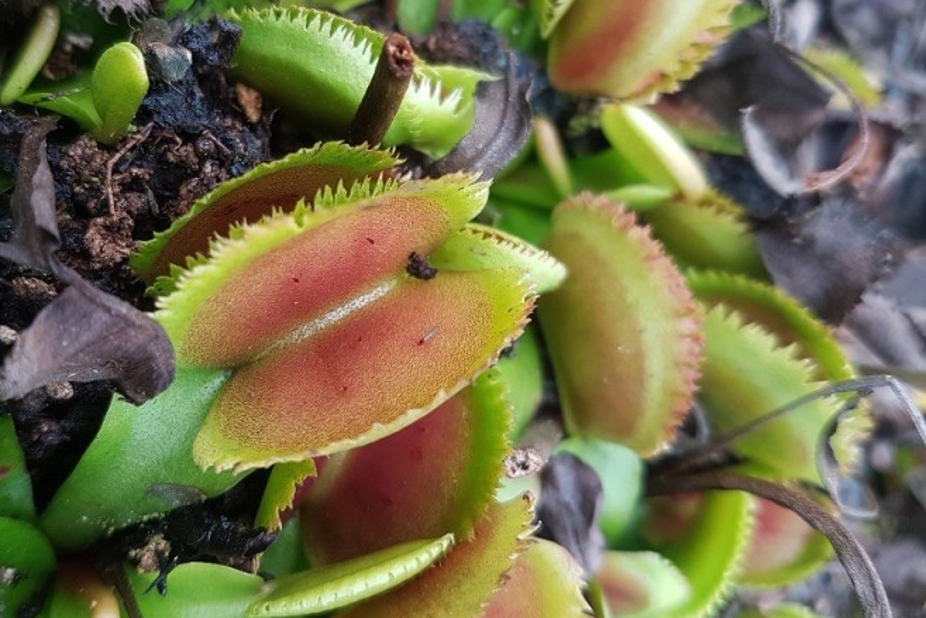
From the look of it, the venus flytrap trap at pixel 343,78 is 12.4 cm from the camera.
Between the dead blackened leaf at pixel 76,311 and the thin dried stem at pixel 843,552, the one that lies farther from the camera is the thin dried stem.
The distance from the thin dried stem at pixel 843,552 to the venus flytrap at pixel 302,328 is 5.4 cm.
